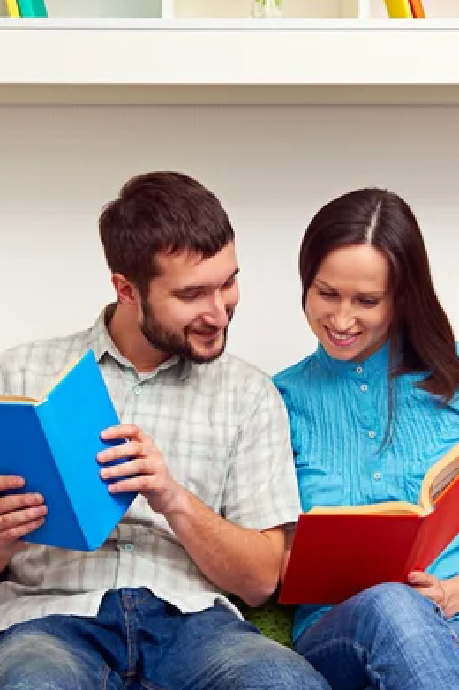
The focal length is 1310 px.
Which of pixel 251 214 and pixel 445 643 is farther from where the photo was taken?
pixel 251 214

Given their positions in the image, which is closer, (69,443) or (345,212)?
(69,443)

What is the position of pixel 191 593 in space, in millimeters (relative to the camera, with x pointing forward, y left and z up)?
(1809, 52, -342)

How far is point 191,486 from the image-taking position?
6.14 ft

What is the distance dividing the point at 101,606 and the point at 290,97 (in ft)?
3.45

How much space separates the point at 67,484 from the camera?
5.05ft

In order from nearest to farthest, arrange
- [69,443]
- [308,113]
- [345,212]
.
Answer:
[69,443], [345,212], [308,113]

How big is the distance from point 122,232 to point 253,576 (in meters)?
0.51

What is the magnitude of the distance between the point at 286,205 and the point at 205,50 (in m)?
0.44

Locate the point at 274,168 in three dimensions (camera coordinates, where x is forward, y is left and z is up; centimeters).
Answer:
(247, -9, 33)

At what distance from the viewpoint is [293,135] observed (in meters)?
2.47

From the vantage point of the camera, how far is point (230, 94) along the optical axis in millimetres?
2355

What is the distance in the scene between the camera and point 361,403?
2.00m

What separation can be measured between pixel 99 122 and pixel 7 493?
3.32ft

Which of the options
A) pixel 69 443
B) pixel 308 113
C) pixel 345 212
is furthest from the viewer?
pixel 308 113

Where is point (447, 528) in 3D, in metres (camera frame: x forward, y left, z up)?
(1.77, -0.30, -0.25)

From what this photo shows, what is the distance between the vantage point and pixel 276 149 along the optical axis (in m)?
2.47

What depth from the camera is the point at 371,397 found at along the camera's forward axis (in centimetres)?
200

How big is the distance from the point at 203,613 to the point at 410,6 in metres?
1.06

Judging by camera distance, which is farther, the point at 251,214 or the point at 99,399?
the point at 251,214

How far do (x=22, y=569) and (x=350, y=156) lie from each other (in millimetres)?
1065

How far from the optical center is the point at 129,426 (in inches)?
64.9

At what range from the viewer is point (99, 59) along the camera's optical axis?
2.12 metres
